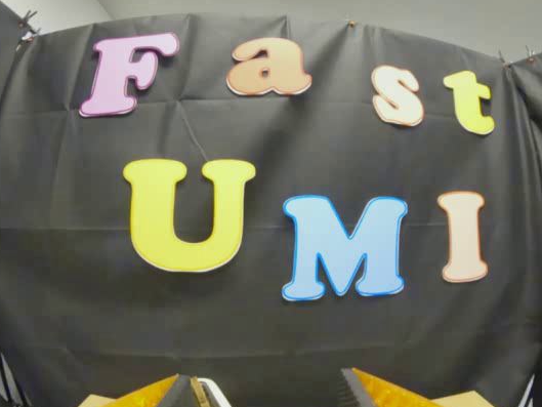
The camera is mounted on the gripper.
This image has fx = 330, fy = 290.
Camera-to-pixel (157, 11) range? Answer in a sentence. In this image, the depth of pixel (157, 11) is roughly 2284mm.
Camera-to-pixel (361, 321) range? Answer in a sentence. In this image, the depth of pixel (361, 321) is roughly 895mm.
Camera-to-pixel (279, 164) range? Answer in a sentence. In this image, the depth of pixel (279, 164) is roughly 941mm.
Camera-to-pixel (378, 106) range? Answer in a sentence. In this image, the depth of pixel (378, 106) is roughly 999mm.
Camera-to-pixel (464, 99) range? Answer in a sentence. In this image, the depth of pixel (464, 99) is roughly 1040mm.
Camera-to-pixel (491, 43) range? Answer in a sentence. In this image, the depth of pixel (491, 43) is roughly 1995mm.
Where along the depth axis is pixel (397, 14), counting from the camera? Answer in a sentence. The scene depth at pixel (397, 14) is 2064mm.
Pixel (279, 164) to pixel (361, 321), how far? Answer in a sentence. The distance of pixel (279, 164) from pixel (361, 321) is about 583mm.
